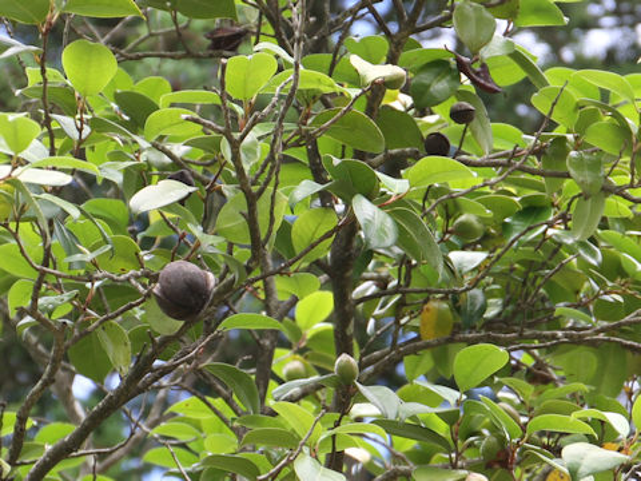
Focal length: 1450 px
3 centimeters of clearance, enough for the brown seed capsule at pixel column 183, row 290?

no

Quick question, how long is the green leaf at pixel column 413, row 433, in cm?

6.2 centimeters

Report the point-to-point distance between the green leaf at pixel column 413, row 433 and the brown seed capsule at pixel column 183, row 290. Measure in cm.

24.3 centimeters

How far does the camera sit from the brown seed capsule at pixel column 183, row 290, in cm?

101.0 centimeters

What's the camera depth reading for the green leaf at pixel column 413, row 433, in cm?

114.0 centimeters

